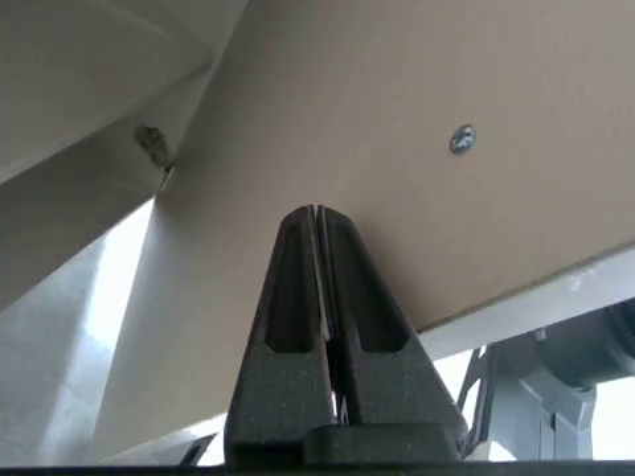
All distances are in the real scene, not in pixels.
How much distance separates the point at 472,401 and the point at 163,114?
491mm

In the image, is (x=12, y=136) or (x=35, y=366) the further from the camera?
(x=35, y=366)

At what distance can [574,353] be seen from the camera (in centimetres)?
42.5

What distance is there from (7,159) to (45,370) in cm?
40.9

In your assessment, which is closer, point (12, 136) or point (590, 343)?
point (12, 136)

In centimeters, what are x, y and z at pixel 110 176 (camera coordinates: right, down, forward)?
(-32.3, -9.7, 65.0)

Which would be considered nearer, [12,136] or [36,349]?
[12,136]

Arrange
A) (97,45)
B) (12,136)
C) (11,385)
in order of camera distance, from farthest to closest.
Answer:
1. (11,385)
2. (97,45)
3. (12,136)

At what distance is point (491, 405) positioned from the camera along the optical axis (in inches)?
16.05

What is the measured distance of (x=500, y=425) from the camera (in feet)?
1.303

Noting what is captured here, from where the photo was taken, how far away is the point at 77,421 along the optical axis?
1.942 ft

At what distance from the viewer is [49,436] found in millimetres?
562

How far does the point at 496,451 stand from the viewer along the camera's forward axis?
37.9cm

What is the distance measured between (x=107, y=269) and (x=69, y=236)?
0.444 feet

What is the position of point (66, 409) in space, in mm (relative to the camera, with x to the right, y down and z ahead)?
(-361, 247, 590)

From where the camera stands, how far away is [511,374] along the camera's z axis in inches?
17.15

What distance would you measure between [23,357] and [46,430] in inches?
4.22

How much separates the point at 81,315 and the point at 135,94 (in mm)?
411

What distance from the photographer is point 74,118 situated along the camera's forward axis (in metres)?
0.355

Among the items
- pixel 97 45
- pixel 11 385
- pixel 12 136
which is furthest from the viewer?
pixel 11 385

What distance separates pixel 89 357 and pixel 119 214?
22.6 cm

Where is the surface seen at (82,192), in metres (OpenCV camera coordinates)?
(-0.351, -0.069, 0.619)

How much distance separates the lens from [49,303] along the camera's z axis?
0.628m
